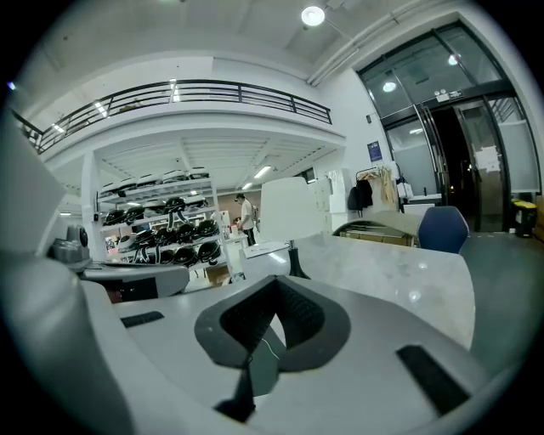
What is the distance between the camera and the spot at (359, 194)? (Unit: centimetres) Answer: 268.2
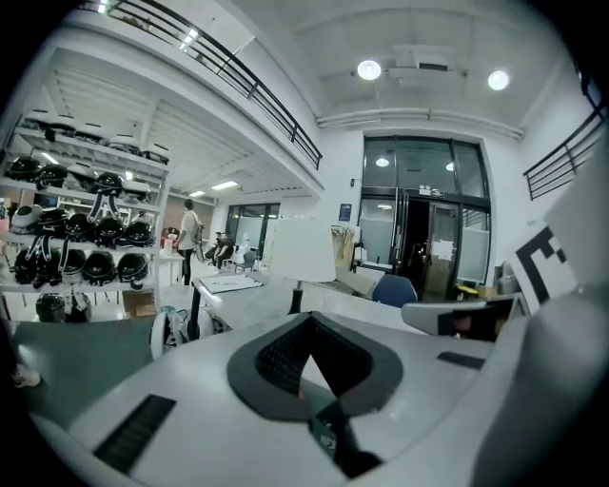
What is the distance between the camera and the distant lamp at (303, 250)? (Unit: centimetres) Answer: 39.4
